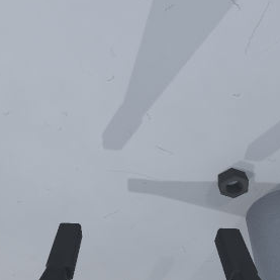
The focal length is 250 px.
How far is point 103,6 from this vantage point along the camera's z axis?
114mm

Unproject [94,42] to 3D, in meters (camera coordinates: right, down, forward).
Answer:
(-0.022, -0.045, 0.122)

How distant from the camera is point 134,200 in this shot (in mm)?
175

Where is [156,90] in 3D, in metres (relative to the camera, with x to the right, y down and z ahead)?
(0.008, -0.025, 0.133)

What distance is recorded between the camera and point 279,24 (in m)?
0.116

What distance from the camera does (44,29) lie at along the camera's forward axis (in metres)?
0.119

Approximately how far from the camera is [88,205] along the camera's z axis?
18.0cm

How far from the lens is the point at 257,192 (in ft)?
0.548

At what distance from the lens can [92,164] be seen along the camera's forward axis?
6.28 inches

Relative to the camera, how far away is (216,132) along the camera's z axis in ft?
0.474

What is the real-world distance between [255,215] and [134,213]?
8.2 centimetres

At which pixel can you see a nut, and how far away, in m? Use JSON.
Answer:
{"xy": [232, 187], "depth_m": 0.162}
